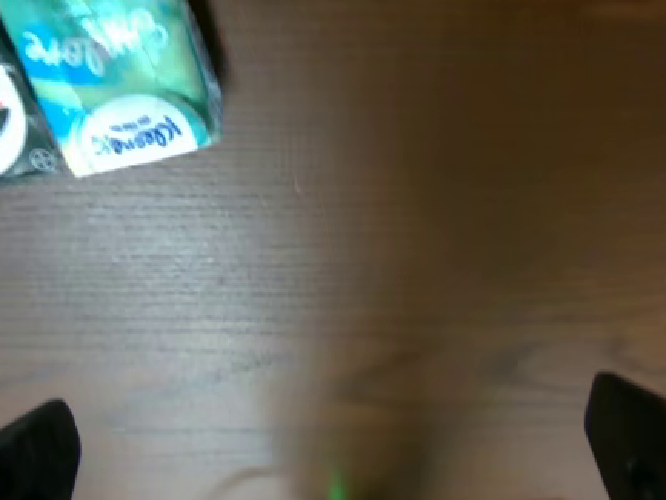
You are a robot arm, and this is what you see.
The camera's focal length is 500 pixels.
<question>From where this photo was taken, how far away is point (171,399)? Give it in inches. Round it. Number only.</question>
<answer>11</answer>
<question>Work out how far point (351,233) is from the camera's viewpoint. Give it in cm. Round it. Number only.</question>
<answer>24</answer>
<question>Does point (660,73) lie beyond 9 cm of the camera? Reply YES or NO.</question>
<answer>YES</answer>
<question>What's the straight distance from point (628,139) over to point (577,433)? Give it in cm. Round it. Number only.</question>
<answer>23</answer>
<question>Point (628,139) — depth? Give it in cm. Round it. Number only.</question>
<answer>24</answer>
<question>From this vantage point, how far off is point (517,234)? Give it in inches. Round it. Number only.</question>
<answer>10</answer>
